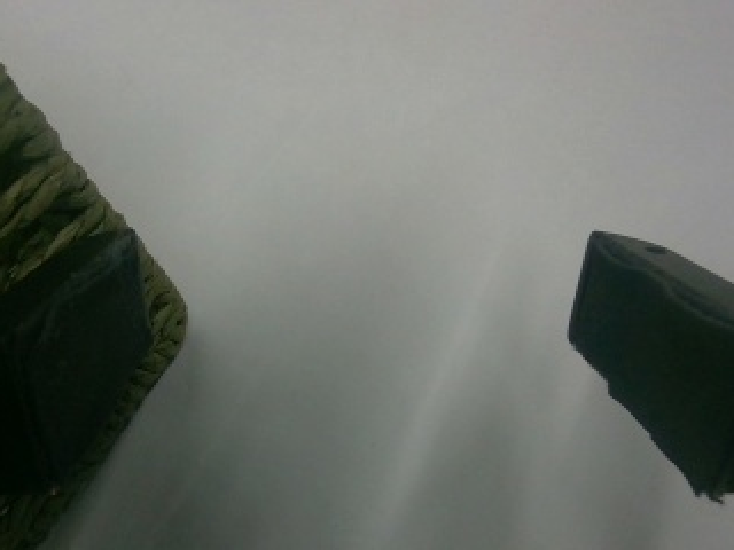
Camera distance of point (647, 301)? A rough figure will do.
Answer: Roughly 80 millimeters from the viewpoint.
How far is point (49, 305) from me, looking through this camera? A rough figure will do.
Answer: Point (49, 305) sits about 60 millimeters away.
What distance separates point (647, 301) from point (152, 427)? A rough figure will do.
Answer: Just about 106 millimeters.
